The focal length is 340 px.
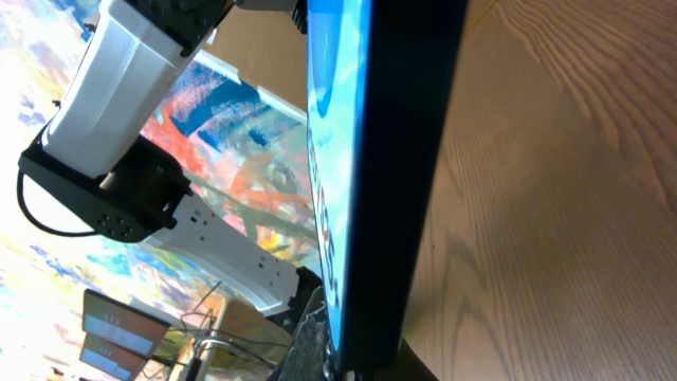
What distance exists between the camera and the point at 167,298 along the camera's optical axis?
165.1cm

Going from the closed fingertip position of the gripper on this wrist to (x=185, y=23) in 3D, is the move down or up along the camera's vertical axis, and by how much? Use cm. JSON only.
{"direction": "up", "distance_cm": 14.5}

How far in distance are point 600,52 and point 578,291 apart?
29.1 cm

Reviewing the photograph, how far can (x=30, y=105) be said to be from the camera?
99.9 cm

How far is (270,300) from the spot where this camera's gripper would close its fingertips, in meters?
0.38

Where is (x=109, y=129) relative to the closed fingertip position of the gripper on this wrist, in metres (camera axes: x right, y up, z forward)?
(-0.186, 0.084, 0.187)

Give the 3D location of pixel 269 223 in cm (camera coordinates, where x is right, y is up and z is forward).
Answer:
(-24.0, -12.7, 124.8)

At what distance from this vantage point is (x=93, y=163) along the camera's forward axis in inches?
11.98

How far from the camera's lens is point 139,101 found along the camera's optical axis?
0.26m

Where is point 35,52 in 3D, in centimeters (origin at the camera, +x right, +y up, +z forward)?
(-78.3, 35.6, 88.8)

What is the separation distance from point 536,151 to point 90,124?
1.539ft

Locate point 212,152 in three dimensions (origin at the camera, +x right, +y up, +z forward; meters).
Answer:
(-0.380, 0.111, 1.057)

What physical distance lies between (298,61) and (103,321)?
1390 mm

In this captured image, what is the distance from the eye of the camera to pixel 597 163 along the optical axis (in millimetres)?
344

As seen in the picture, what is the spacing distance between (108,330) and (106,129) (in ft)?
5.29

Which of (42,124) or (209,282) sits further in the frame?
(209,282)

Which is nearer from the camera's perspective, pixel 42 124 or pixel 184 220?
pixel 184 220

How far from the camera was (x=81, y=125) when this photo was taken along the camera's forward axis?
27.6 cm

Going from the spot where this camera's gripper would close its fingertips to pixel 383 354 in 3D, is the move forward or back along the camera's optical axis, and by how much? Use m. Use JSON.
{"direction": "back", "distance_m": 0.037}

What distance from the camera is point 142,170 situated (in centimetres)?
35.5

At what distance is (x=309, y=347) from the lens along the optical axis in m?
0.07

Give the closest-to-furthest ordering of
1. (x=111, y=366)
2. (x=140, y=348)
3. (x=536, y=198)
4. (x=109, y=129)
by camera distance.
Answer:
1. (x=109, y=129)
2. (x=536, y=198)
3. (x=140, y=348)
4. (x=111, y=366)

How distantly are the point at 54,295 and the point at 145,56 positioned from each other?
81.73 inches

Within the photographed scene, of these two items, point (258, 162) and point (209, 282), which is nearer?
point (258, 162)

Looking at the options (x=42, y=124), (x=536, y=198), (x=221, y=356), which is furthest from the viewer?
(x=221, y=356)

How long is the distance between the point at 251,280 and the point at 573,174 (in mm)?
389

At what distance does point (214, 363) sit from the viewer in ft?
5.02
